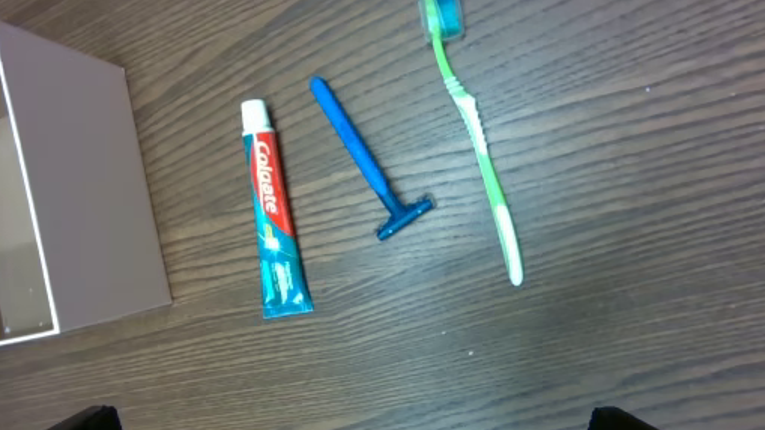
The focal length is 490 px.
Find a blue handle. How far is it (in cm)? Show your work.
Location: (328, 101)
Opposite edges: (312, 77), (393, 206)
Size in pixels = sqrt((393 - 312)**2 + (206 - 77)**2) = 152 px
True size ~ 10.0 cm
Depth = focal length * true size / size in pixels = 490 * 10.0 / 152 = 32.2 cm
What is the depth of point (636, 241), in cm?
27.7
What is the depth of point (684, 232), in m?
0.270
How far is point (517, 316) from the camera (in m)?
0.300
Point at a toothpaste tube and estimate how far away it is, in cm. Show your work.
Location: (281, 269)
Opposite edges: (263, 101), (288, 315)
Size in pixels = sqrt((288 - 263)**2 + (315 - 101)**2) = 215 px
True size ~ 14.5 cm
Depth = focal length * true size / size in pixels = 490 * 14.5 / 215 = 33.0 cm
